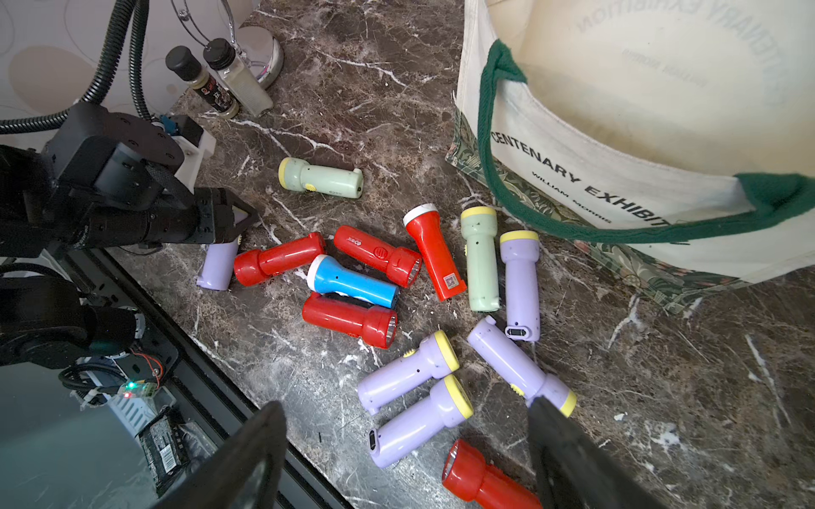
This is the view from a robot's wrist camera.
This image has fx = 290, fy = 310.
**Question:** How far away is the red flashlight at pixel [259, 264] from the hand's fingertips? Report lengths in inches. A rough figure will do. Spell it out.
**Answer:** Fourteen inches.

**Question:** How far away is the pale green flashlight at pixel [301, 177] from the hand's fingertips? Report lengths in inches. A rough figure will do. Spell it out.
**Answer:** Fifteen inches.

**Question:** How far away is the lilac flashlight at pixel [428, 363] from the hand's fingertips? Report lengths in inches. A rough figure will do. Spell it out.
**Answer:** Nine inches.

